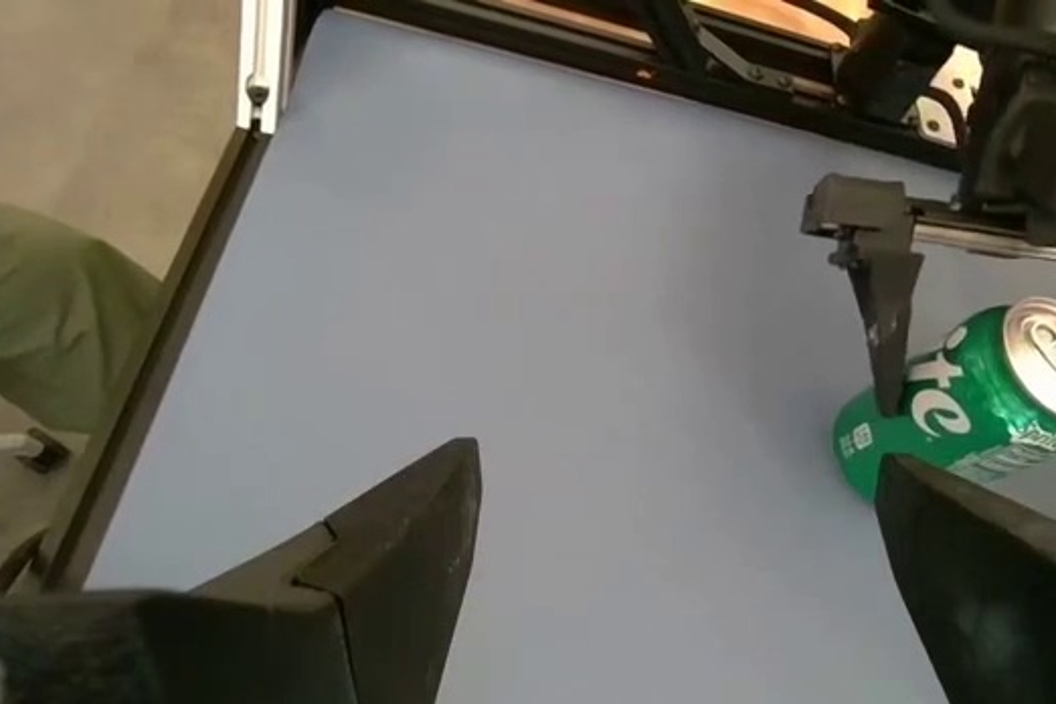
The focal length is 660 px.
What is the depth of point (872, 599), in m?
0.323
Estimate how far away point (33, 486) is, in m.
0.931
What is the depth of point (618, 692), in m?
0.275
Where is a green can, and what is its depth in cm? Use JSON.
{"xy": [1012, 393], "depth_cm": 25.5}
